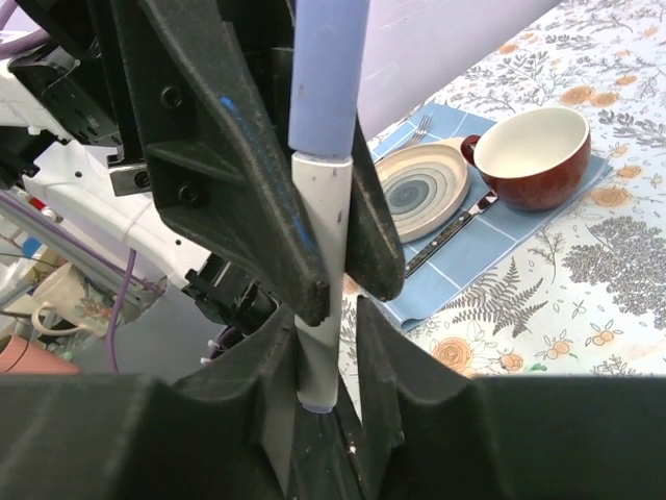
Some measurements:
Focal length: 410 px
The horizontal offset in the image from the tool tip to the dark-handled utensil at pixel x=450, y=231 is 0.14 meters to the right.
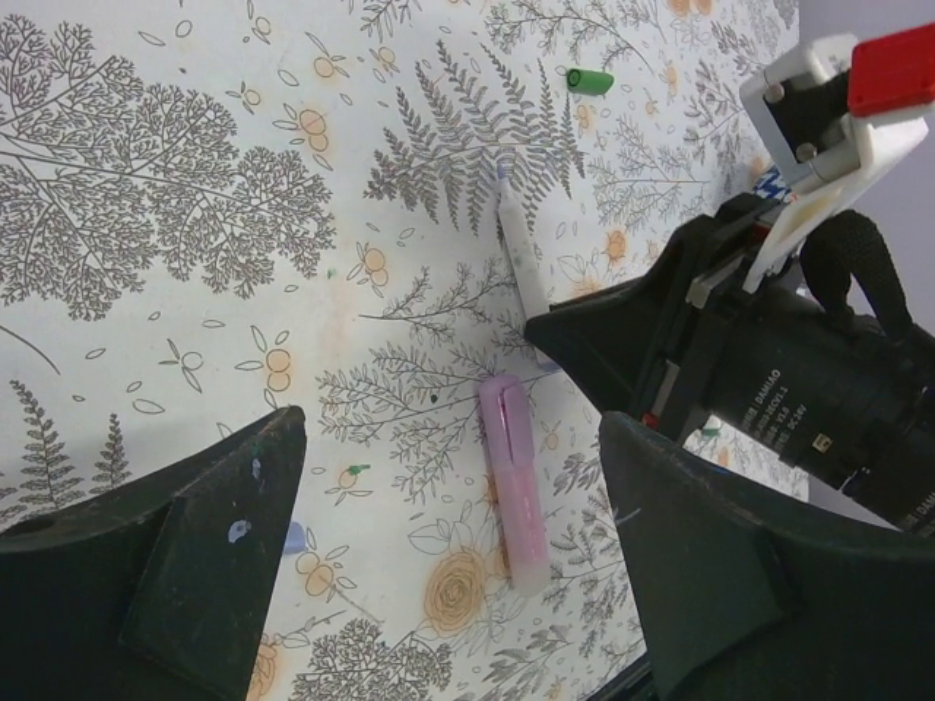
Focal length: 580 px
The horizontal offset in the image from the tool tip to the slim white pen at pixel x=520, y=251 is 0.04 meters to the right.
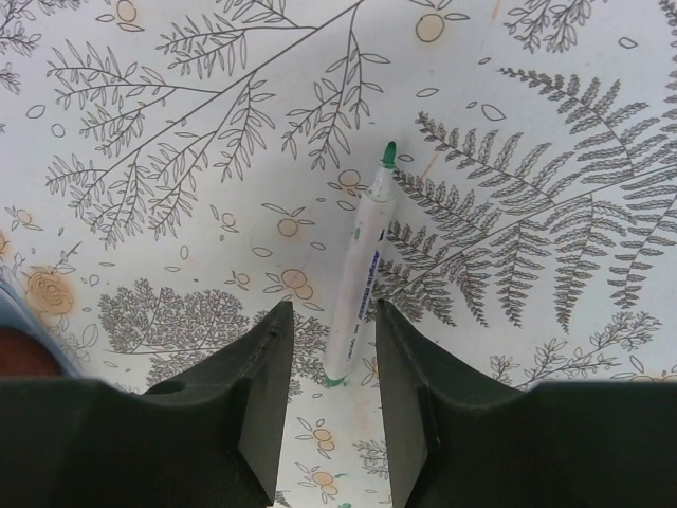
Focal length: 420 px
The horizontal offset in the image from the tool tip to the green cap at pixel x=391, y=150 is 0.02 meters to the right.
